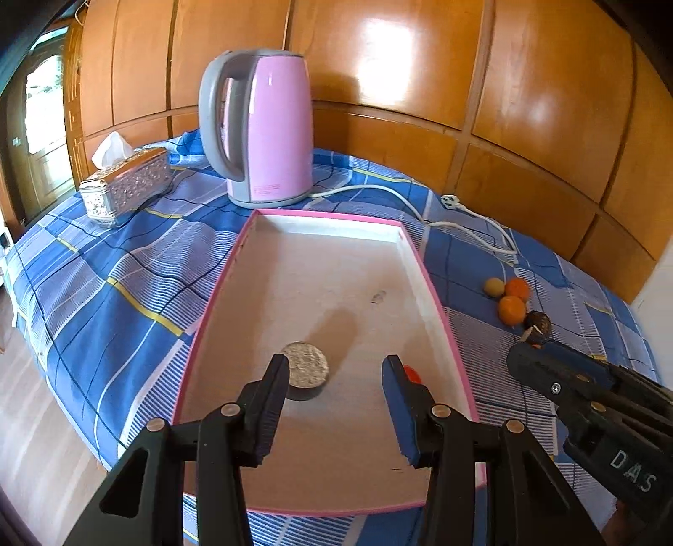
What's the distance from my viewpoint to the pink kettle at column 269, row 126? -> 27.7 cm
What depth would a depth sensor at the camera report for the silver tissue box at column 126, row 185? -> 30.0 cm
Determine the additional camera distance of the spot at pixel column 153, row 203 over the spot at pixel column 461, row 444. -> 31.1 cm
I want to know how far the spot at pixel column 250, row 282 is from the camera. -> 23.5 cm
the spot at pixel column 370, row 236 or the spot at pixel column 379, row 201 nearer to camera -> the spot at pixel column 370, row 236
